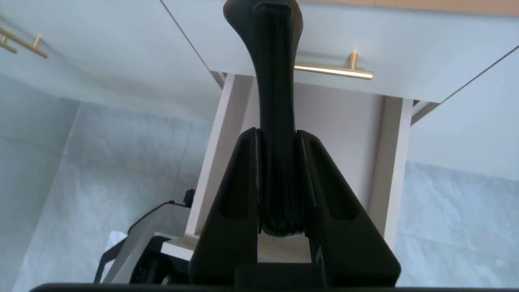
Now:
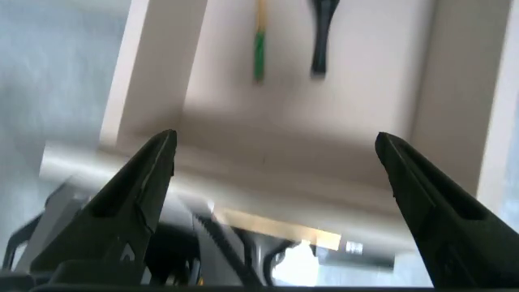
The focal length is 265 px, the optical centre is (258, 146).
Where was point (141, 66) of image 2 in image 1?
[207, 197]
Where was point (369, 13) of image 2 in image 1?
[342, 145]
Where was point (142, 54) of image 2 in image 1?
[207, 191]
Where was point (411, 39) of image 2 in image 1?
[370, 163]
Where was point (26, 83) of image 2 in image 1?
[101, 159]
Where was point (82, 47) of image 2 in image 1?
[143, 132]
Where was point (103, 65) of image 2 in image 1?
[158, 146]
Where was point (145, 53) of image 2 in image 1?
[209, 190]
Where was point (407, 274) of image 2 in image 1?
out of view
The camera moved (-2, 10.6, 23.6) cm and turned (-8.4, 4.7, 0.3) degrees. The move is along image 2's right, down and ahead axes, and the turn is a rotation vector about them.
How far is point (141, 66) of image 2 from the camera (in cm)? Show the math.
Same point in image 1: (207, 197)
Lens distortion: small
Without the rotation = (207, 197) rotated by (8.4, -4.7, -0.3) degrees = (185, 158)
Disparity in y = 158 - 66 = 92 px
Pixels from centre = 158 - 146 = 12 px
Depth = (focal length * move down - pixels from centre * move ahead) / disparity = (265 * 10.6 - 12 * 23.6) / 92 = (2809 - 283.2) / 92 = 2525.8 / 92 = 27.5 cm
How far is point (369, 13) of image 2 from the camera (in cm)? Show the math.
Same point in image 1: (342, 145)
Lens distortion: small
Without the rotation = (342, 145) rotated by (8.4, -4.7, -0.3) degrees = (319, 106)
Disparity in y = 106 - 13 = 93 px
Pixels from centre = 106 - 146 = -40 px
Depth = (focal length * move down - pixels from centre * move ahead) / disparity = (265 * 10.6 - (-40) * 23.6) / 93 = (2809 - (-944)) / 93 = 3753 / 93 = 40.4 cm
